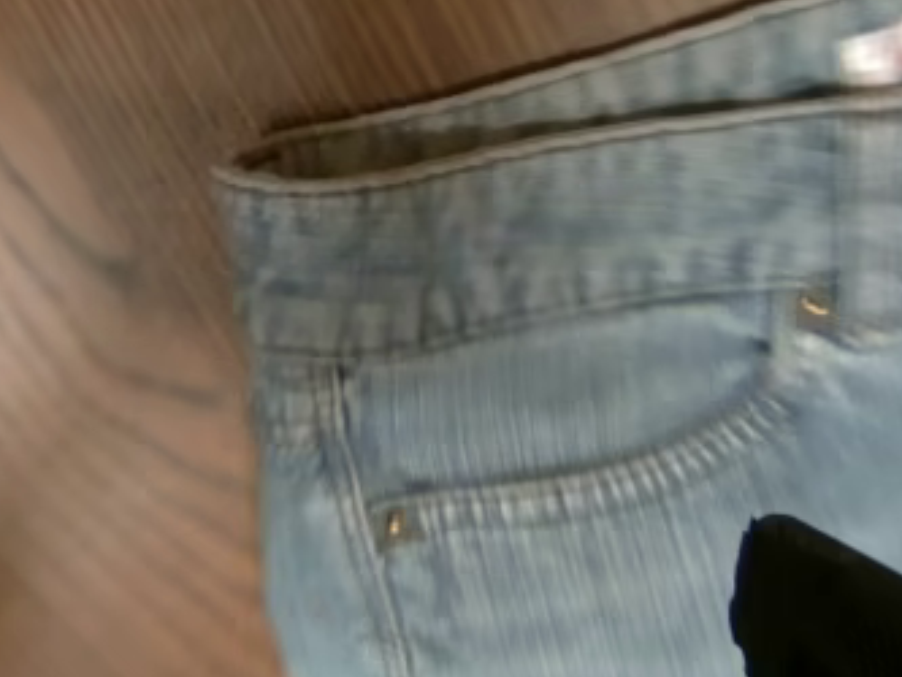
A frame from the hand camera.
### How far would the fingers have to move in a straight line to touch the denim shorts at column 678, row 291? Answer in cm. Reply in plain English.
Approximately 13.6 cm.

